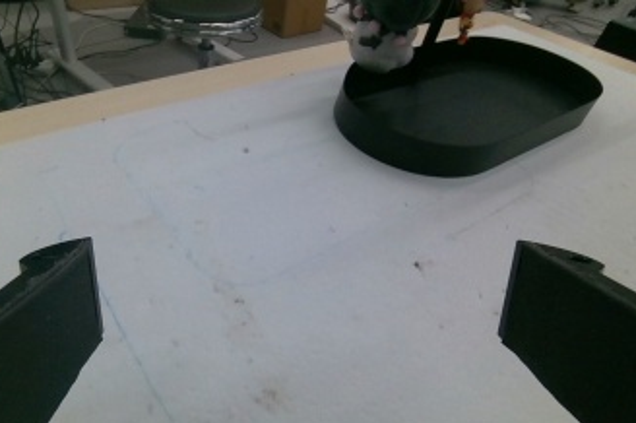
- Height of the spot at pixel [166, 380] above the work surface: 0.000 meters
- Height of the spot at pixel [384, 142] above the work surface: 0.018 meters
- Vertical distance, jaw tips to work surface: 0.106 meters
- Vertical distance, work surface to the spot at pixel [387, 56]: 0.046 meters
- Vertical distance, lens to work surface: 0.191 meters
